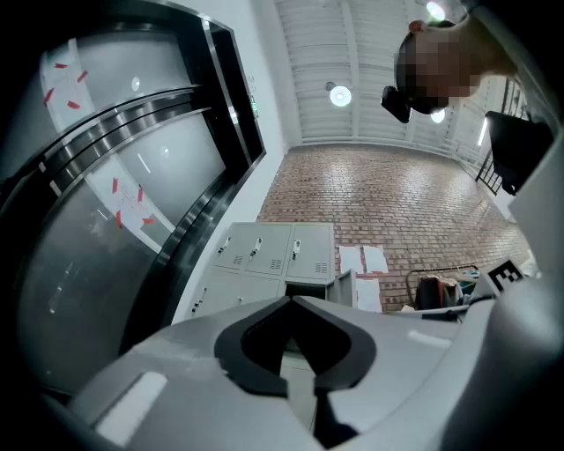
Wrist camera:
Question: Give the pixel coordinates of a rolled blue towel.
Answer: not in the image

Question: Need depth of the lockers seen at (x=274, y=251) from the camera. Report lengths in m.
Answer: 0.89

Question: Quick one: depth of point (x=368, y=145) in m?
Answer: 2.72

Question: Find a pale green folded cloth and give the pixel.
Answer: not in frame

